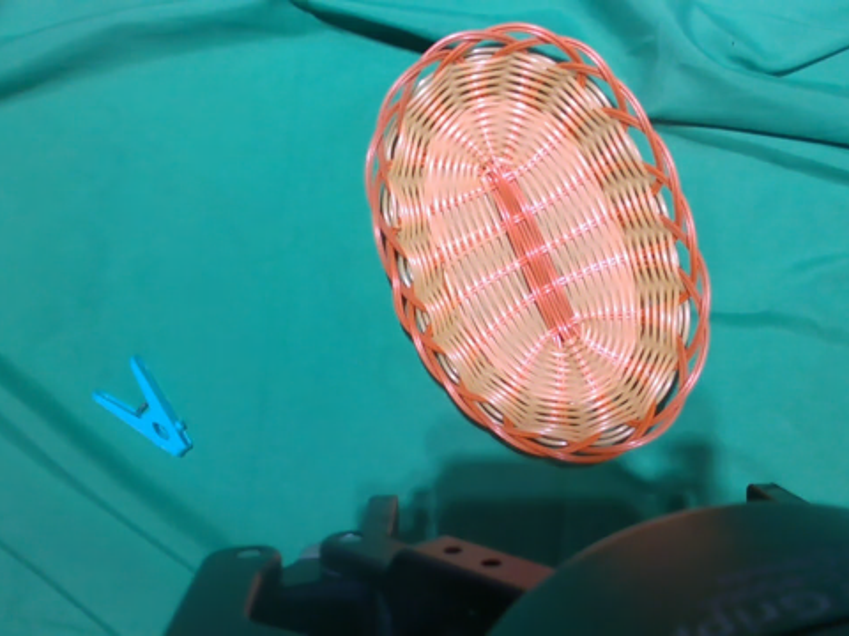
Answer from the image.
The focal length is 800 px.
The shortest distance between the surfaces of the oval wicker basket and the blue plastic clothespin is 0.13 m.
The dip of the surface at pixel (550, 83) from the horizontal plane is 39 deg.
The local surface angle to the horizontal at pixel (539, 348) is 8 deg.
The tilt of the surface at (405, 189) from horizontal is 41 deg.
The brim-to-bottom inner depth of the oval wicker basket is 0.03 m.
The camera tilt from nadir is 1 deg.
